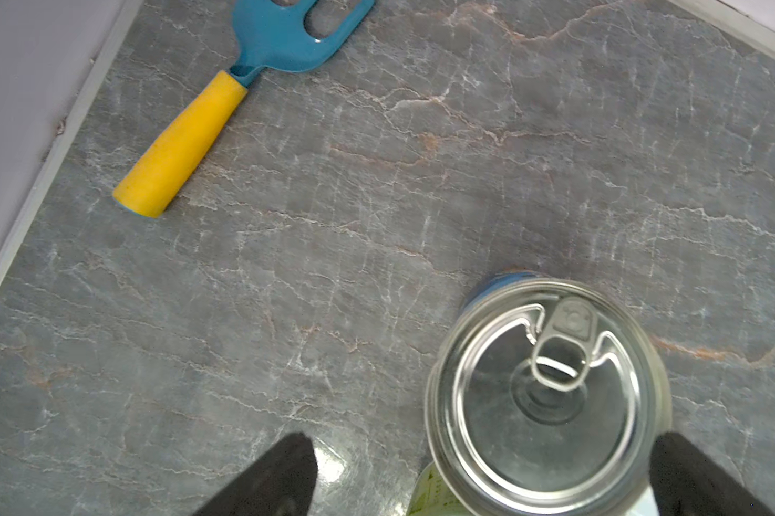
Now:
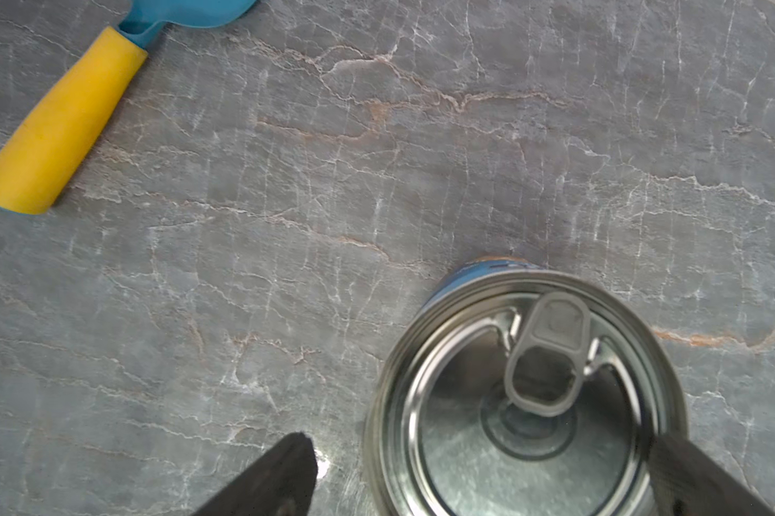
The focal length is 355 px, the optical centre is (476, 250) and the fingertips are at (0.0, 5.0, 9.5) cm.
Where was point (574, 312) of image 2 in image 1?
[585, 313]
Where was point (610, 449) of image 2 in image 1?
[610, 420]
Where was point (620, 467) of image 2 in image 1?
[617, 436]
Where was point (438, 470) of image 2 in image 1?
[477, 427]
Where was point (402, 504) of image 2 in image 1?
[450, 450]
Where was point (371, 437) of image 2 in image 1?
[429, 399]
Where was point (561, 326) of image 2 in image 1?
[575, 324]
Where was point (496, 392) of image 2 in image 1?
[523, 370]
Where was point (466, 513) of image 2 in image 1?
[497, 462]
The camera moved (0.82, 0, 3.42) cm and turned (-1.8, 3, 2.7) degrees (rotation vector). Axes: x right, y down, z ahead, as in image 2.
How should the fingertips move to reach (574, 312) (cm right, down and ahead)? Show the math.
Match in image 1: (585, 313)
Lens distortion: small, but non-square pixels can throw off triangulation
Estimated depth ≈ 9.4 cm
Right of the camera = (x - centre x) * depth / focal length = (574 - 476) * 9.4 / 355 = 2.6 cm
Down from the camera = (y - centre y) * depth / focal length = (312 - 250) * 9.4 / 355 = 1.6 cm
From the fingertips = (right, down, depth) - fingertips = (2.6, 1.6, 9.4) - (0.0, 5.0, 9.5) = (2.6, -3.4, -0.1) cm
Between the fingers? no
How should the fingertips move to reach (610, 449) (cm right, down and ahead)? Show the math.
Match in image 1: (610, 420)
Lens distortion: small
Without the rotation = (610, 420) rotated by (1.8, -3, -2.7) degrees = (595, 398)
Parallax in y = 398 - 449 = -51 px
Pixels from centre = 398 - 250 = 148 px
Depth = (focal length * move down - pixels from centre * move ahead) / parallax = (355 * 0 - 148 * 3.42) / (-51) = (0 - 506.16) / (-51) = -506.16 / (-51) = 9.9 cm
Right of the camera ≈ 3.7 cm
Down from the camera ≈ 5.2 cm
From the fingertips = (right, down, depth) - fingertips = (3.7, 5.2, 9.9) - (0.0, 5.0, 9.5) = (3.7, 0.2, 0.4) cm
Between the fingers? maybe
